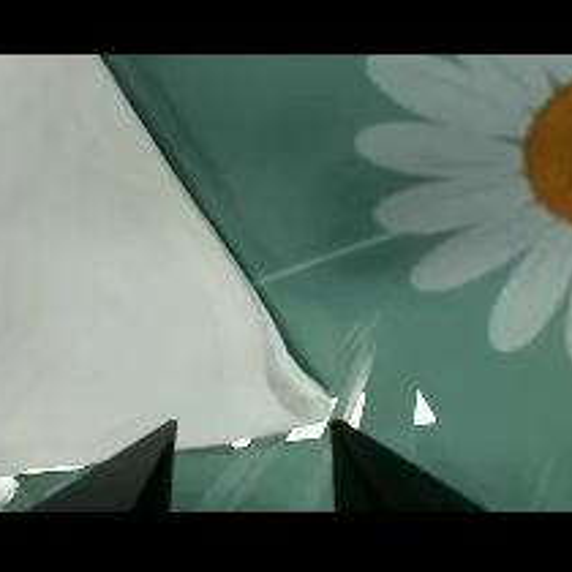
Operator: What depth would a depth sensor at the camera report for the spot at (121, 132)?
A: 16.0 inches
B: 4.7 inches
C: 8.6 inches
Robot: C
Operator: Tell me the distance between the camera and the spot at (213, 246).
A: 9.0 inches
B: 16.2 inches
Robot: A
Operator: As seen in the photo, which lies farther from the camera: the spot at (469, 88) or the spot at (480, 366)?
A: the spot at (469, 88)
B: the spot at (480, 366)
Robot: B
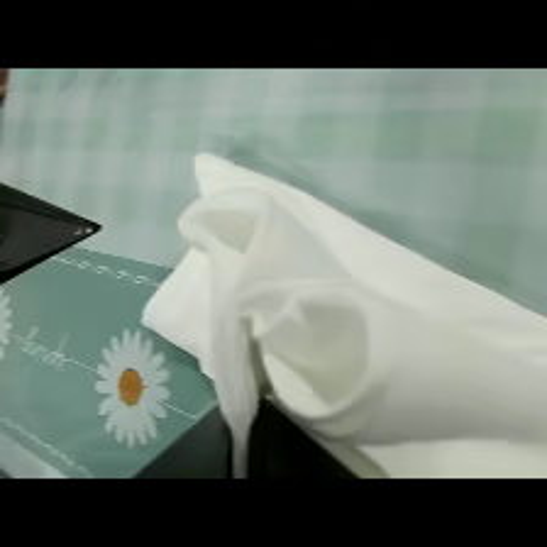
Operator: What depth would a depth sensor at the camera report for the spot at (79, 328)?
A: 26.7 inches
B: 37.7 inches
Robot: A
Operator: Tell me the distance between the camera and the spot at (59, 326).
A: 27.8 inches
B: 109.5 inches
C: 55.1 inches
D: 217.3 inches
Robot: A
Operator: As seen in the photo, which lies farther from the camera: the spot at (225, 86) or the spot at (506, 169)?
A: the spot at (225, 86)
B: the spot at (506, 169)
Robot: A
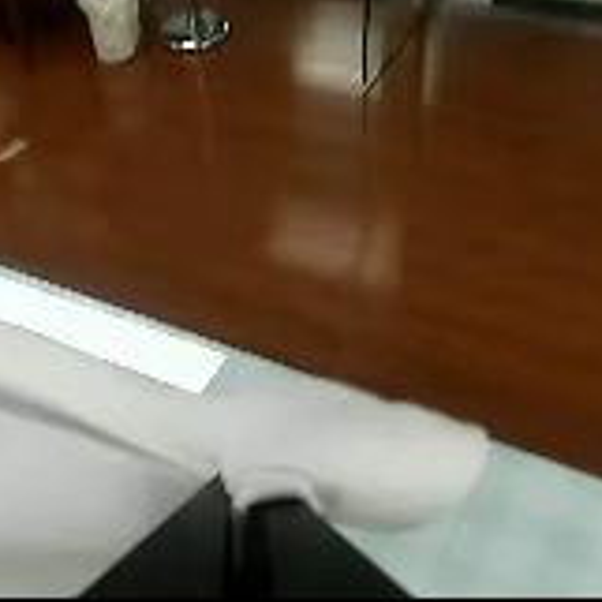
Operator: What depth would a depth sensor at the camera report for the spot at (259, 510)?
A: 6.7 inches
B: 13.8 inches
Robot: A
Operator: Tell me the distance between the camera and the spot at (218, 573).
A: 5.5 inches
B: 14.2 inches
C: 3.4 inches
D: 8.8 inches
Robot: A
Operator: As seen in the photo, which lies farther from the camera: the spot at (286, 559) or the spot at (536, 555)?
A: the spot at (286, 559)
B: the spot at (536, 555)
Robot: B
